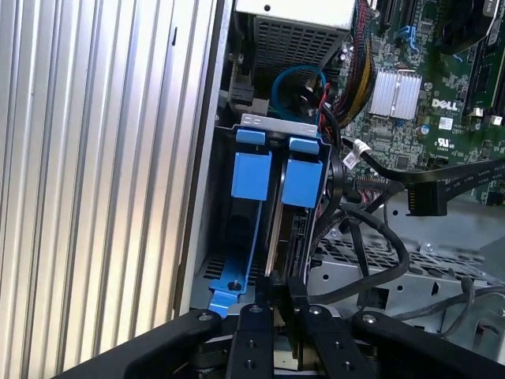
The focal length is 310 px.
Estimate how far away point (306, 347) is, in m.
0.102
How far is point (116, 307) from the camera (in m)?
0.349
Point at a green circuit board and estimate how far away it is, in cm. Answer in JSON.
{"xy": [472, 140], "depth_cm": 31.3}
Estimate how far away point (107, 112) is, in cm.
32.6
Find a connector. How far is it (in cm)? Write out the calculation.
Location: (427, 197)
Edge pixels: (427, 182), (427, 215)
Span in pixels = 215 - 182 = 33 px
Physical span: about 1.4 cm
Depth = focal length * physical span / span in pixels = 310 * 1.4 / 33 = 13.2 cm
